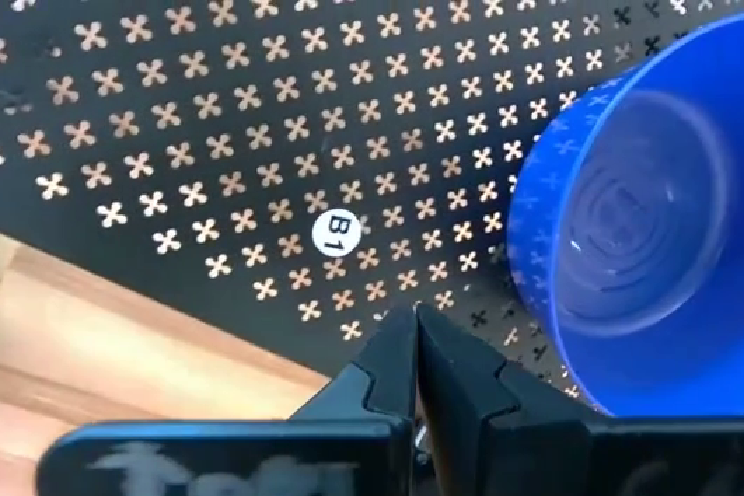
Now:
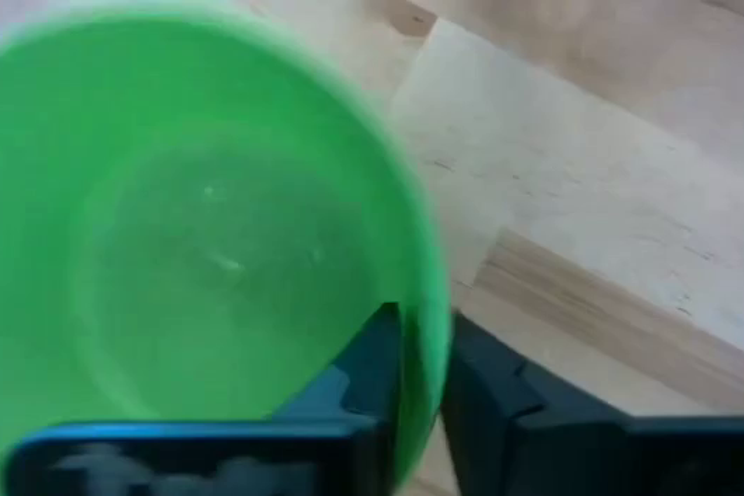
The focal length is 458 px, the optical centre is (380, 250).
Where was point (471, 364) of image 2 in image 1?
on the gripper
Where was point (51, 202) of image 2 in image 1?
out of view
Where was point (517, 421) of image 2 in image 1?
on the gripper
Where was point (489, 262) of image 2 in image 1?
[14, 258]
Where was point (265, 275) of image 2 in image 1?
out of view
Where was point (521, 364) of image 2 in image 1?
on the gripper
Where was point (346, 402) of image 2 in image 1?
on the gripper
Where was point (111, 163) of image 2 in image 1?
out of view
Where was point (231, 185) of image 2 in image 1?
out of view
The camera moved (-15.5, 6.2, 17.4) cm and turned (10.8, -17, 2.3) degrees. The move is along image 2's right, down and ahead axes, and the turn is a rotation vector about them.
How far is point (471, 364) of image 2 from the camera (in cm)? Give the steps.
Match in image 1: it moves with the camera, so can't triangulate
Depth ~ 7.4 cm
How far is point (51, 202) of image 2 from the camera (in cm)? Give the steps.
Match in image 1: out of view, so can't triangulate
Depth ~ 12.0 cm
